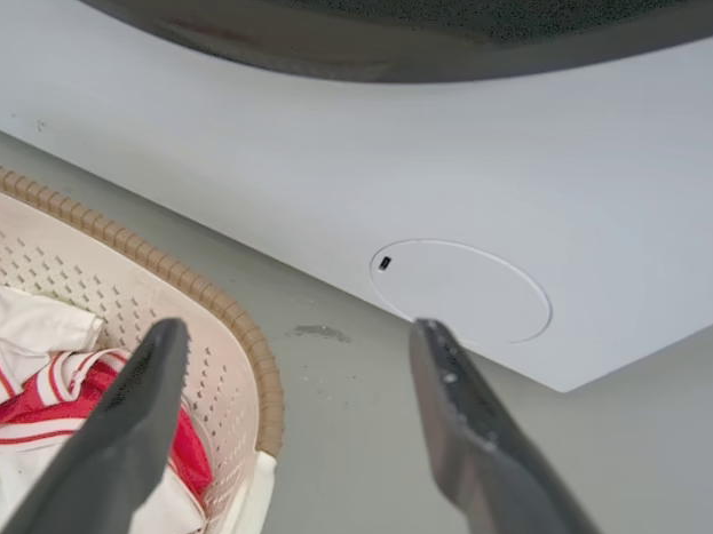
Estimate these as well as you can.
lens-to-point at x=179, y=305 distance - 29.4 cm.
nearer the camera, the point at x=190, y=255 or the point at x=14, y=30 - The point at x=14, y=30.
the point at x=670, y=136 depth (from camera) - 24.4 cm.
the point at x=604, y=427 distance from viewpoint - 46.4 cm.
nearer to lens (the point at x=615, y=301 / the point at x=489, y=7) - The point at x=489, y=7.
